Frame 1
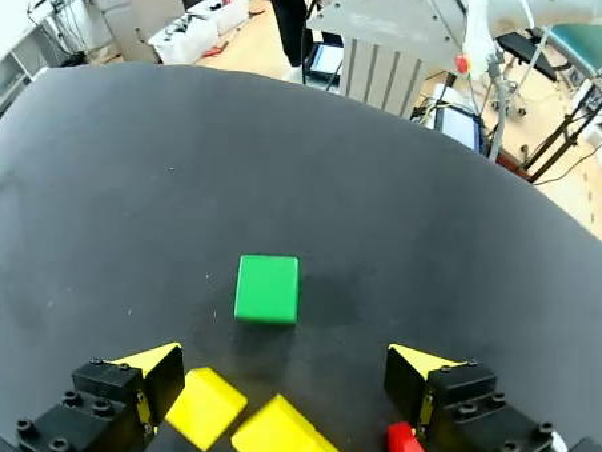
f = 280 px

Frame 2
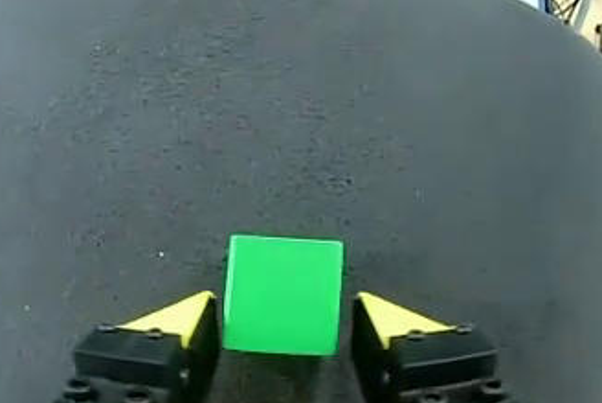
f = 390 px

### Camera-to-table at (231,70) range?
Somewhere near 5.9in.

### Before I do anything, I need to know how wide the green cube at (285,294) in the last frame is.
That'd be about 1.2in.

